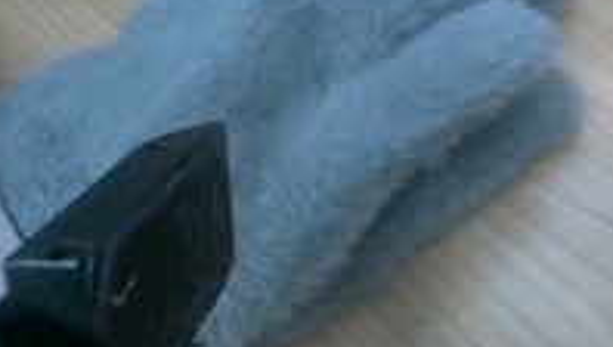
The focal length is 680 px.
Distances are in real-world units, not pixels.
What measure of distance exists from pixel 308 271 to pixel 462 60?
2.52 inches

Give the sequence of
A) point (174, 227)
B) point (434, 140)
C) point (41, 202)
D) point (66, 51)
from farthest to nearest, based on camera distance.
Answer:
point (66, 51) → point (41, 202) → point (434, 140) → point (174, 227)

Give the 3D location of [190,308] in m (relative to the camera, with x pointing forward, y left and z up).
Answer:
(0.091, 0.014, -0.017)

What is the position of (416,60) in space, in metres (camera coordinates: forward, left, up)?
(0.168, -0.028, 0.029)

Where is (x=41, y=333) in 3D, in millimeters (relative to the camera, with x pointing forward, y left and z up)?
(72, 25, -15)

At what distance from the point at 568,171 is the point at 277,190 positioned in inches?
3.41

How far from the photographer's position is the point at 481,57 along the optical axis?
16.2 centimetres

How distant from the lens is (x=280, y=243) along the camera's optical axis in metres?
0.165

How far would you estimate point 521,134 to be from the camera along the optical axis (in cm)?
18.7

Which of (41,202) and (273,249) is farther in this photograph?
(41,202)

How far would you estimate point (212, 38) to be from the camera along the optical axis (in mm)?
181

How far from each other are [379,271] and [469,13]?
2.89 inches

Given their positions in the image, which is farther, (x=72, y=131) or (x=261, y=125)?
(x=72, y=131)

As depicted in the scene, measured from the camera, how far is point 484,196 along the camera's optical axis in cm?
19.0

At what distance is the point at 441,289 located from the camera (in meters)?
0.183

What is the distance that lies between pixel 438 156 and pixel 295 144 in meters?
0.037

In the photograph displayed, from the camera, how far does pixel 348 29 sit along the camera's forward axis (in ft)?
0.580

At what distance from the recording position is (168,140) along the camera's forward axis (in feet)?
0.317

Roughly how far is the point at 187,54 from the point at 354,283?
0.250 ft

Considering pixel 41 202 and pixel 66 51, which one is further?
pixel 66 51

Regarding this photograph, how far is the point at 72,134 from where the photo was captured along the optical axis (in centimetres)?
21.4

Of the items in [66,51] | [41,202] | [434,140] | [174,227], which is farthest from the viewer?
[66,51]
